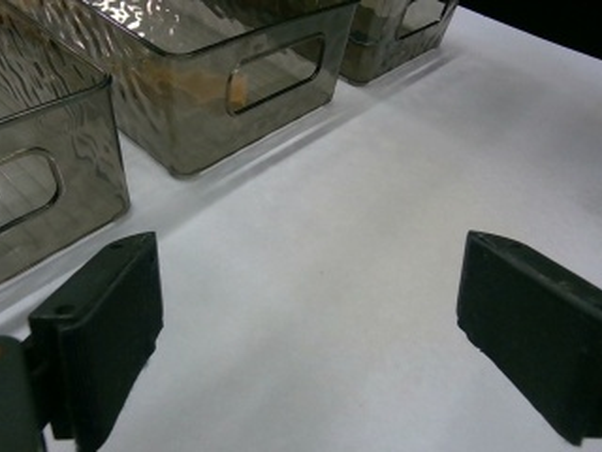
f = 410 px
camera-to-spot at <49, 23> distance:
10 inches.
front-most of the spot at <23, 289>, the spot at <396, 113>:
The spot at <23, 289>.
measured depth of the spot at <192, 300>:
7 inches.
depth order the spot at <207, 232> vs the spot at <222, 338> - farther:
The spot at <207, 232>.
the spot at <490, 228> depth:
10 inches.
